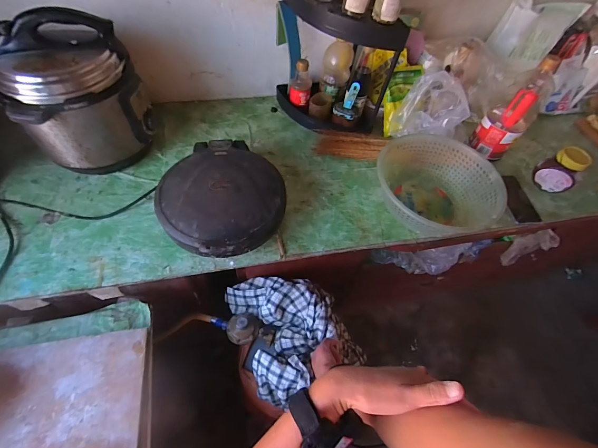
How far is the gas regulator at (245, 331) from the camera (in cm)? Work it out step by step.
Edges: (225, 329), (259, 329)
Actual size ≈ 8.8 cm
Size in the image = 259 - 225 = 34 px
Focal length ≈ 310 px
Depth = focal length · actual size / size in the image = 310 · 8.8 / 34 = 80.2 cm
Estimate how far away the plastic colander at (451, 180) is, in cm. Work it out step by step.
Edges: (380, 185), (505, 185)
Actual size ≈ 31.8 cm
Size in the image = 505 - 380 = 125 px
Depth = focal length · actual size / size in the image = 310 · 31.8 / 125 = 78.9 cm
